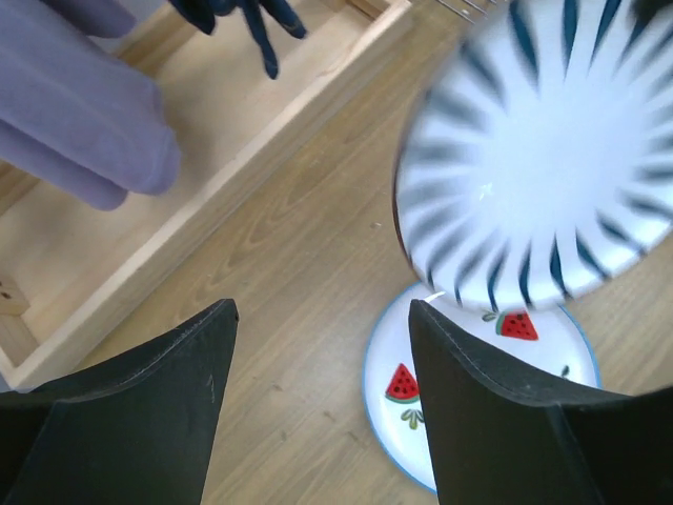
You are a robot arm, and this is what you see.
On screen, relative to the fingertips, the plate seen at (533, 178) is higher.
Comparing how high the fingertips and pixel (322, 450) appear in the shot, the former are higher.
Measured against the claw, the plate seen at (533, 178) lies right.
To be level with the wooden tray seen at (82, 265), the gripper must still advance 21.9 cm.
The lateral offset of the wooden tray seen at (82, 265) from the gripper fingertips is 29.5 cm left.
